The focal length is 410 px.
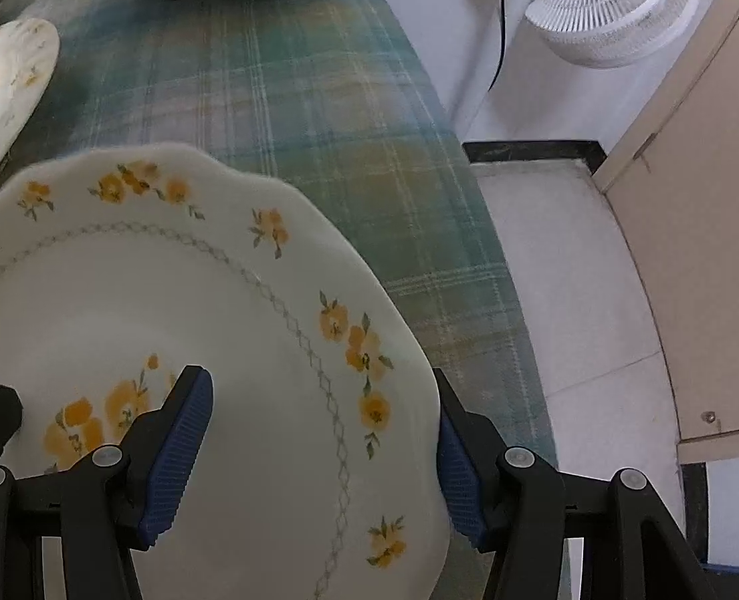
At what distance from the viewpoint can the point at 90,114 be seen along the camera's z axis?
0.164 metres

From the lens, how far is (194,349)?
126 millimetres

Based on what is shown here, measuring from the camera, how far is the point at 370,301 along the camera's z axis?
111 millimetres

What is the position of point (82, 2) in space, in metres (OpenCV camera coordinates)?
(-0.222, -0.240, 0.205)

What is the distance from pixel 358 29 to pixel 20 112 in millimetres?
187

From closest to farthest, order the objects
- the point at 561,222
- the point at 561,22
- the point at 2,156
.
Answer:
the point at 2,156 < the point at 561,22 < the point at 561,222

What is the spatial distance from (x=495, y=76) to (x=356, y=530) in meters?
0.628

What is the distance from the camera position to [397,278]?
0.494 ft

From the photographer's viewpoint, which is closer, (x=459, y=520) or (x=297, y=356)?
(x=459, y=520)

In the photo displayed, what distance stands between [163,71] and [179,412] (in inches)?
7.37

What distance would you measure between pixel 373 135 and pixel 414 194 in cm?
3.4

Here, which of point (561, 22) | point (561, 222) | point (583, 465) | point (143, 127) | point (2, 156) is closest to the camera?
point (2, 156)

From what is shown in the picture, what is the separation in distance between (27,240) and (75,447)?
8.2 cm

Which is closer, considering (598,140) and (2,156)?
(2,156)

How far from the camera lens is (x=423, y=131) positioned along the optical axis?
0.176 m

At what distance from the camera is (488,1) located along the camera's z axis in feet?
1.861

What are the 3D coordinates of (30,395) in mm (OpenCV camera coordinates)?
(-122, 39, 111)

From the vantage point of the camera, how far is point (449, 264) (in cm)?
15.5

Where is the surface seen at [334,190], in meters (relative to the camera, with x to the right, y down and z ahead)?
(-0.014, -0.043, 0.160)

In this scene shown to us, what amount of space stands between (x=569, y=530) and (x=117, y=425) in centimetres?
13.3

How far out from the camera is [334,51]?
0.628 ft

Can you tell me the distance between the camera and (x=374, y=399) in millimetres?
108

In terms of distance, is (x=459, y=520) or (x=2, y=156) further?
(x=2, y=156)
